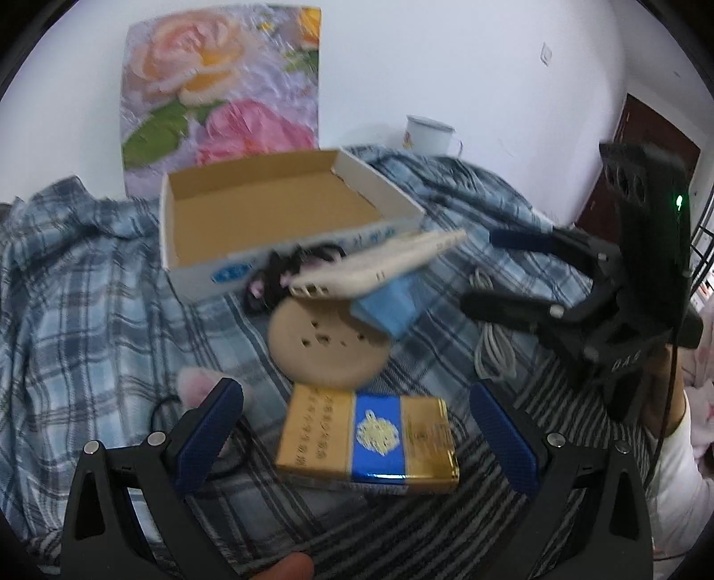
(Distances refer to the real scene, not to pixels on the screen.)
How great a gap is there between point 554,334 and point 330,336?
0.129 metres

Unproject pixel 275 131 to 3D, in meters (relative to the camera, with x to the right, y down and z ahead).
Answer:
(-0.119, -0.247, 0.332)

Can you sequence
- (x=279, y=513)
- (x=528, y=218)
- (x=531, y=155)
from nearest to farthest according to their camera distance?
(x=279, y=513) → (x=528, y=218) → (x=531, y=155)

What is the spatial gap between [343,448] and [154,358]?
5.23 inches

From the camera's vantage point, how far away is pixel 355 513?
107 mm

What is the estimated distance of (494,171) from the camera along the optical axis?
2.875 ft

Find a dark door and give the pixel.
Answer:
(645, 125)

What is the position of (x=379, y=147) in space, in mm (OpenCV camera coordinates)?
(40, -270, 426)

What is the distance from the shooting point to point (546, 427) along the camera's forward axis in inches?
5.72

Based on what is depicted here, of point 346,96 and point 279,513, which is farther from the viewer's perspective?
point 346,96

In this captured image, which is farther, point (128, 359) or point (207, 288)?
point (207, 288)

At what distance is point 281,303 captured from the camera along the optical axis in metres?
0.184

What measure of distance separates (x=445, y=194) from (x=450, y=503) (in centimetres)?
37.8

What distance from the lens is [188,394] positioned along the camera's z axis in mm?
112

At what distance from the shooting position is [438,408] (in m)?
0.140

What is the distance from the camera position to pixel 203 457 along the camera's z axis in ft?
0.222

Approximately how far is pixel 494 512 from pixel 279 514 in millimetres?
119

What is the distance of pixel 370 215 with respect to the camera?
0.309 m

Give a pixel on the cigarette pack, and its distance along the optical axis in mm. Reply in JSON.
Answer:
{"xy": [366, 440], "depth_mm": 118}
